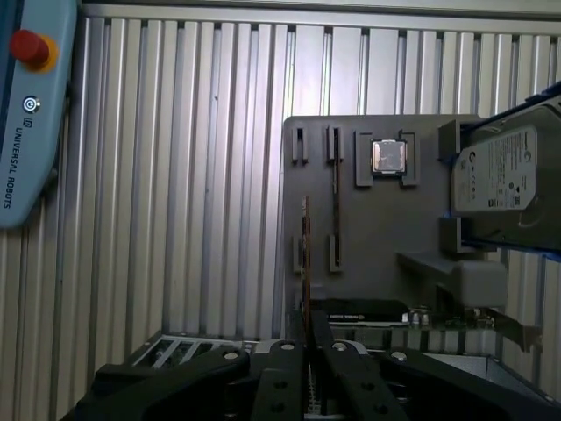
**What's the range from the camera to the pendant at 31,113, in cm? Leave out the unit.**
32.9

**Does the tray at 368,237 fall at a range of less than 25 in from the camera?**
yes

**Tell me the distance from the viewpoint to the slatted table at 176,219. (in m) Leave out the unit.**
0.364

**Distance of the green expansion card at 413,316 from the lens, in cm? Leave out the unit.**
29.0

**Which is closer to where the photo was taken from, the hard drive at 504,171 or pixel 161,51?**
hard drive at 504,171

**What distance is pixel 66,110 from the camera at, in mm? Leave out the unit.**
367

